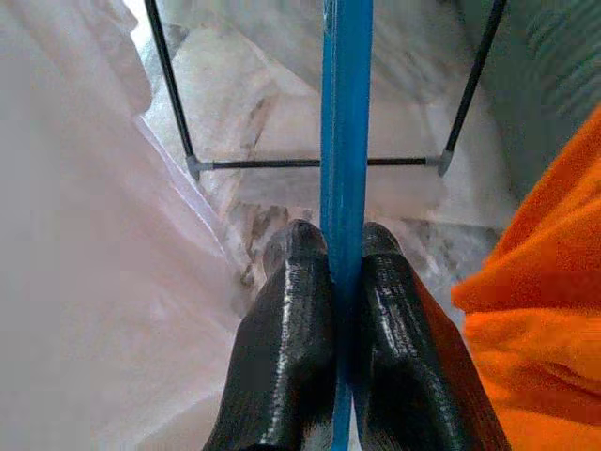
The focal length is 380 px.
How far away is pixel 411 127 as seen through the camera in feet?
2.885

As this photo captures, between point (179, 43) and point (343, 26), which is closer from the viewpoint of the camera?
point (343, 26)

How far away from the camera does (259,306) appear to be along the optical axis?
6.7cm

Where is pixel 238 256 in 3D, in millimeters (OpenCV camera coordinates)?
(-128, 69, 792)

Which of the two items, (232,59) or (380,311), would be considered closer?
(380,311)

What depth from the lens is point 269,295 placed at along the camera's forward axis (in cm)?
6.6

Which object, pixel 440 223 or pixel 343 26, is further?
pixel 440 223

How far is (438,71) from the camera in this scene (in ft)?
3.069

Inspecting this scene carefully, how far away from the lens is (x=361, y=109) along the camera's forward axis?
69mm

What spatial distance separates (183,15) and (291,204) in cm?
60.4

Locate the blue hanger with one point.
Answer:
(346, 141)

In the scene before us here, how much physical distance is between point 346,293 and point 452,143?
2.672 feet

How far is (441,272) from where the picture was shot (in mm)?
775

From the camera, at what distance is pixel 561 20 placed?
556 mm

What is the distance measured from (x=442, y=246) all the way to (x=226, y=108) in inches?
22.91

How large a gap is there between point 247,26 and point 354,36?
104.8 cm

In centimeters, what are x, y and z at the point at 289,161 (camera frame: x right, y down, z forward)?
(-2.3, -13.6, 84.5)

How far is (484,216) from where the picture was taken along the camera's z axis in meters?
0.825
